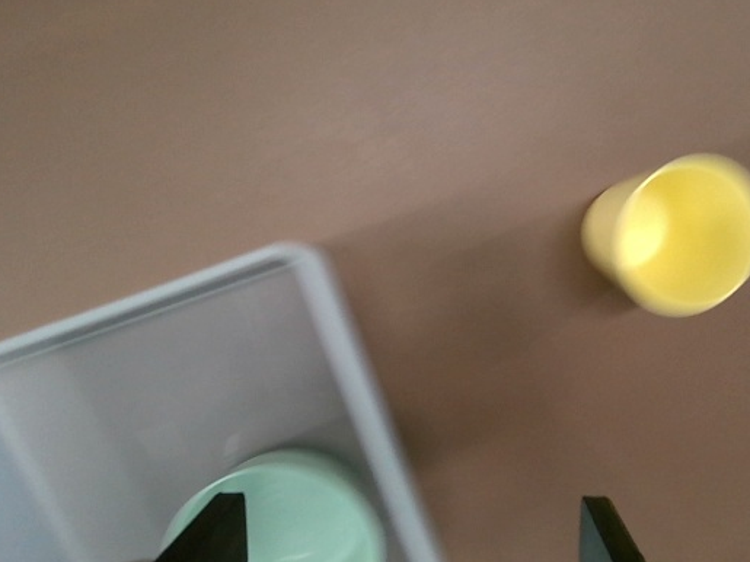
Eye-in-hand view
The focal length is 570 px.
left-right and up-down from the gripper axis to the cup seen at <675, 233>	Right by 5.8 in, up by 3.2 in
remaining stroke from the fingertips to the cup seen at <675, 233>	7.6 in
